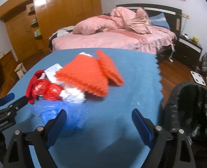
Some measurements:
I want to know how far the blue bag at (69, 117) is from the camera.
Approx. 13.9 centimetres.
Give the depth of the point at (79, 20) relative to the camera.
Approx. 250.8 centimetres.
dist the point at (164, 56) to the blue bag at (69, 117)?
Approx. 146.6 centimetres.
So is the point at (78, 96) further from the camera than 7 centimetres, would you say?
Yes.
